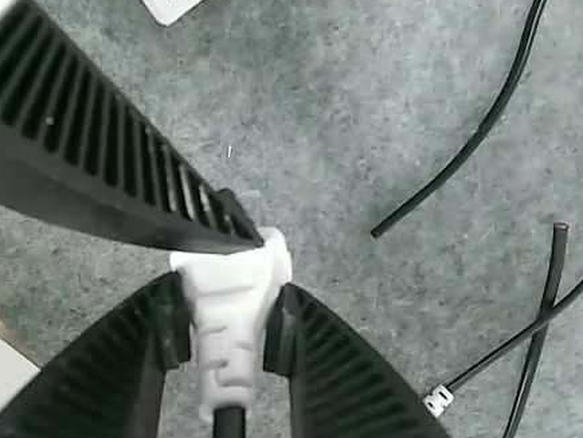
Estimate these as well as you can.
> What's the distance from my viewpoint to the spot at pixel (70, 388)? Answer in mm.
Close to 91 mm.
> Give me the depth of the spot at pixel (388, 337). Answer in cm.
Estimated at 27.9 cm.
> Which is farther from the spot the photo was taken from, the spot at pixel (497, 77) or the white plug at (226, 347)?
The spot at pixel (497, 77) is the farther one.
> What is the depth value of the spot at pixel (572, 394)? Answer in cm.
Looks like 31.5 cm.
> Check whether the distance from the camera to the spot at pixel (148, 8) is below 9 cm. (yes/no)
No.
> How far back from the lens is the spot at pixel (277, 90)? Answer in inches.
Roughly 9.1 in from the viewpoint.
